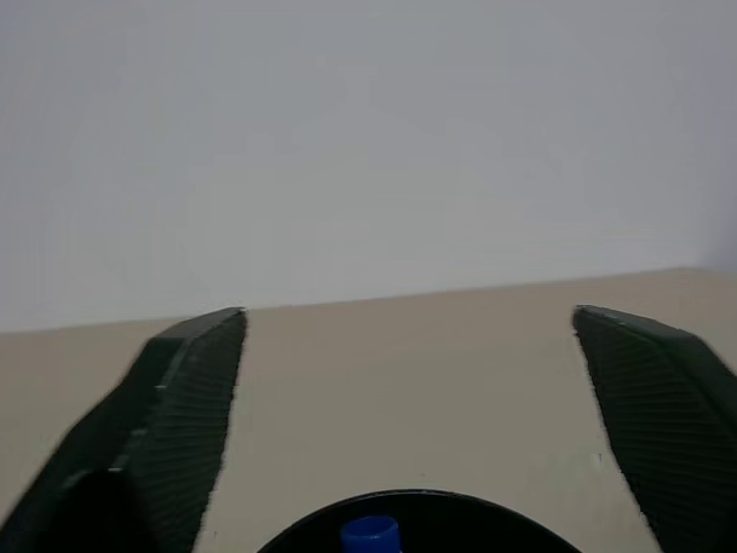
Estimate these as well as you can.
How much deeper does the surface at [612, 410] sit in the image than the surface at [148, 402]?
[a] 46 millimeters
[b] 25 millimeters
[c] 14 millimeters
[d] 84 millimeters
[b] 25 millimeters
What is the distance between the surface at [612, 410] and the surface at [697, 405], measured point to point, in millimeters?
24 millimeters
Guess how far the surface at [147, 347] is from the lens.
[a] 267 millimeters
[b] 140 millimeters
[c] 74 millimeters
[c] 74 millimeters
